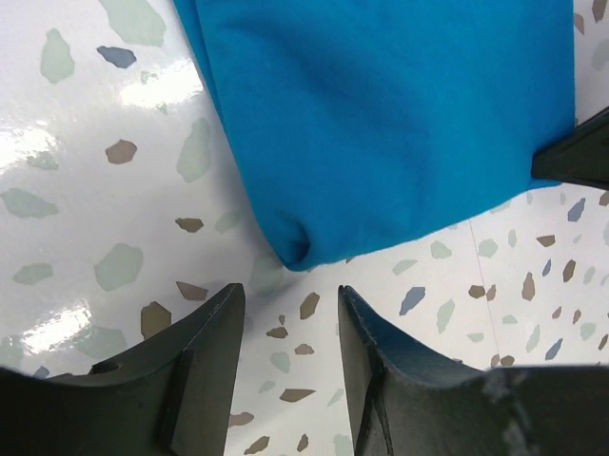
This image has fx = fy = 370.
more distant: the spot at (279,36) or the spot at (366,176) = spot at (366,176)
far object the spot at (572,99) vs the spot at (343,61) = spot at (572,99)
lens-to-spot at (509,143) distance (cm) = 19.0
